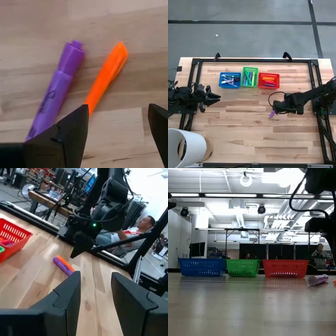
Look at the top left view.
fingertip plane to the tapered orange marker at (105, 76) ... 3.7 centimetres.
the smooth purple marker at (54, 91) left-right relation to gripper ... Left.
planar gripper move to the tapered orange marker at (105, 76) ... Left by 1.1 centimetres and up by 1.3 centimetres.
